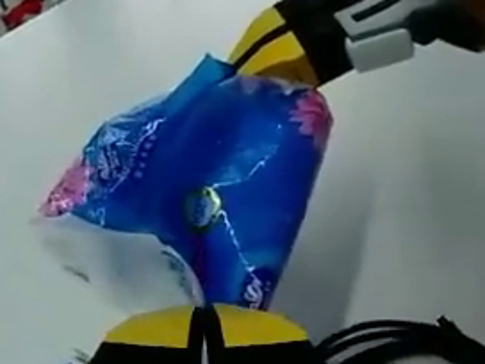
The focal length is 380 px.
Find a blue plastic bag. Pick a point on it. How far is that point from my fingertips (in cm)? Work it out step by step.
Where the fingertips would meet: at (205, 276), depth ≈ 12.4 cm
Blue plastic bag: at (207, 168), depth ≈ 14.4 cm
Ahead = object depth - fingertip depth = 14.4 - 12.4 = 2.0 cm
Right of the fingertips ≈ 0.1 cm
Down from the fingertips ≈ -3.6 cm
Distance = √(ahead² + right² + down²) = √(2.0² + 0.1² + (-3.6)²) = 4.1 cm
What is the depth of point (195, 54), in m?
0.514
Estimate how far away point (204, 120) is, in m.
0.155
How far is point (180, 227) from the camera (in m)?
0.132
